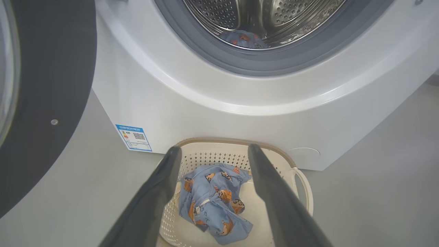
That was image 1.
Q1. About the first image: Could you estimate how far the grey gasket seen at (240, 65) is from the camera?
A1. 10.7 inches

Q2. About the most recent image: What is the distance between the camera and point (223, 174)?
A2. 15.7 inches

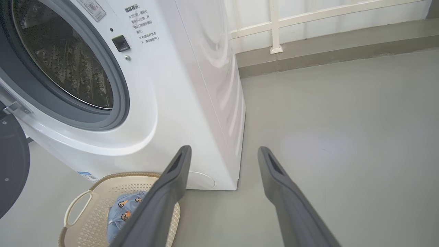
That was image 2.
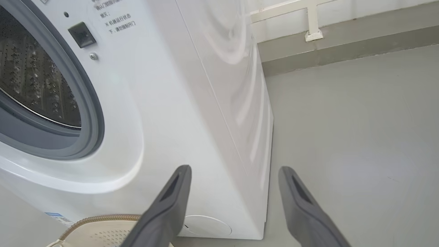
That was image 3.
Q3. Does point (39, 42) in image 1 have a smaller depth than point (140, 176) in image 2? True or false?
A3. true

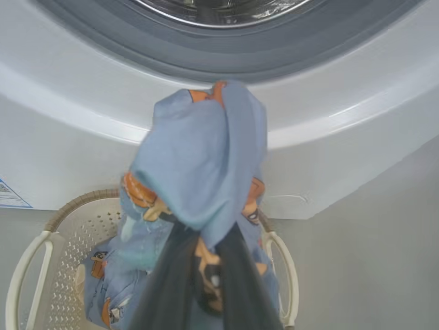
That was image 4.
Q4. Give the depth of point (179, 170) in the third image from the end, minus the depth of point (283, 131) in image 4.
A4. -6.2 inches

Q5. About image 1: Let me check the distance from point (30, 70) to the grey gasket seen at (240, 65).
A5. 9.6 inches

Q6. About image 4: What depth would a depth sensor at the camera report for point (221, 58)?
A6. 7.2 inches

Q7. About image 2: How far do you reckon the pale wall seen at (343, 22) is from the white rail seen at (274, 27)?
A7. 16.3 inches

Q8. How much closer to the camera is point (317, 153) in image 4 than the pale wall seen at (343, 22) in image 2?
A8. 26.1 inches

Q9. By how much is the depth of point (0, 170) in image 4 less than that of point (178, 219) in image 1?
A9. 4.9 inches

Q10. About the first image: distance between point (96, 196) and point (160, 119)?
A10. 10.0 inches

